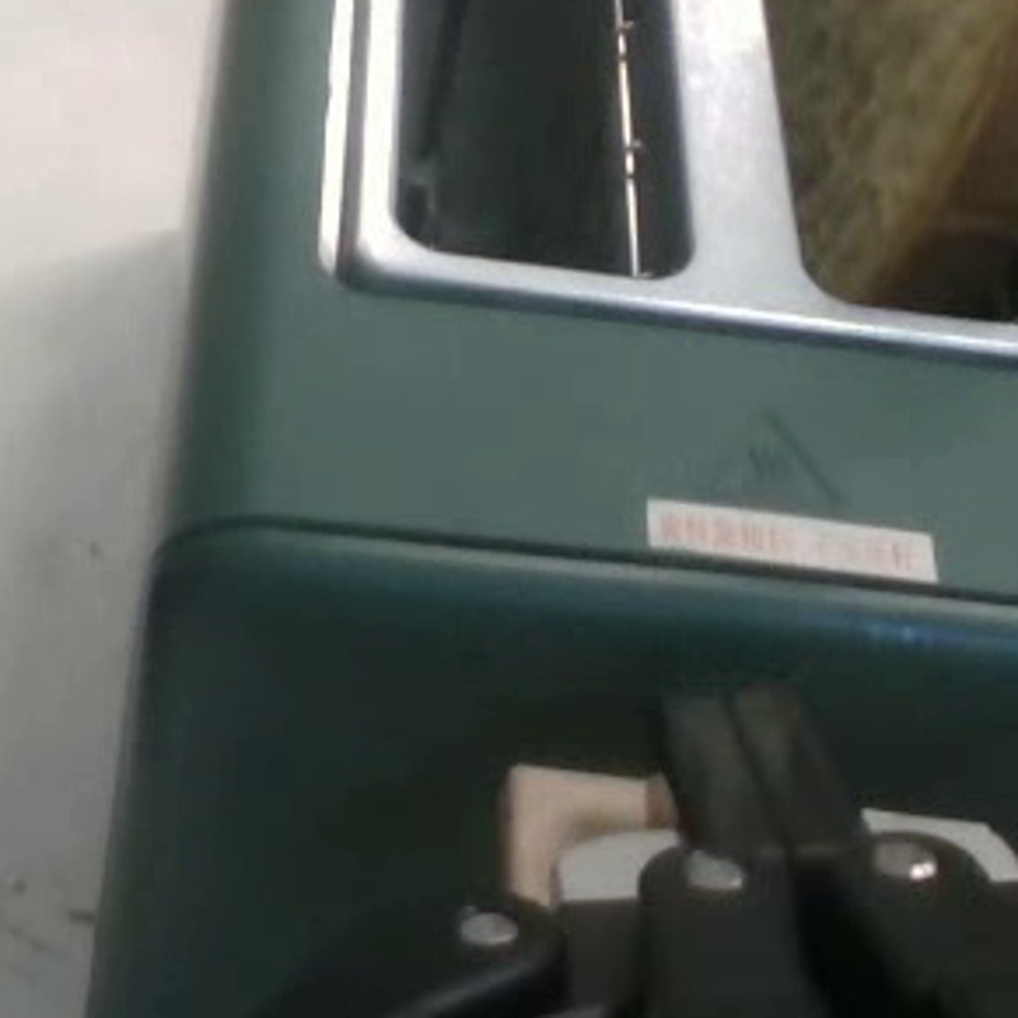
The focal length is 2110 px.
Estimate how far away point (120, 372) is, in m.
0.440
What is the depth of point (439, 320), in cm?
23.6
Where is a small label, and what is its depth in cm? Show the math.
Pixel: (795, 540)
Endpoints: (647, 523), (935, 559)
Size in pixels = √((935 - 647)² + (559 - 523)²) = 290 px
Real size ≈ 3.1 cm
Distance from the camera = focal length · real size / size in pixels = 2110 · 3.1 / 290 = 22.6 cm
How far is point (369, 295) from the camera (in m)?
0.237
